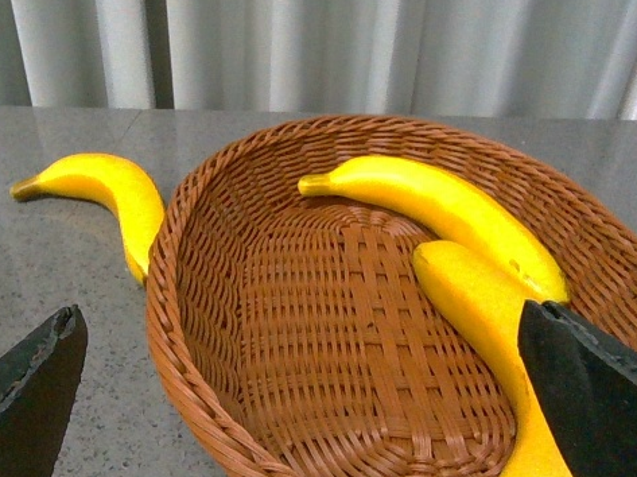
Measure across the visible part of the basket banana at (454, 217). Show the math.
Physical span ≈ 15.6 cm
Endpoints: (338, 167), (553, 260)
Span in the image = √((553 - 338)² + (260 - 167)²) = 234 px
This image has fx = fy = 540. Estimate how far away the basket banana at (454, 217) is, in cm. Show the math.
Depth = focal length × physical span / span in the image = 540 × 15.6 / 234 = 36.0 cm
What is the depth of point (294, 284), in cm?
33.4
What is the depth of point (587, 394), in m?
0.084
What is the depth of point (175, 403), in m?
0.199
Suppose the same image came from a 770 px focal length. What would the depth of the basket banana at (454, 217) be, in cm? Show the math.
Depth = focal length × physical span / span in the image = 770 × 15.6 / 234 = 51.3 cm
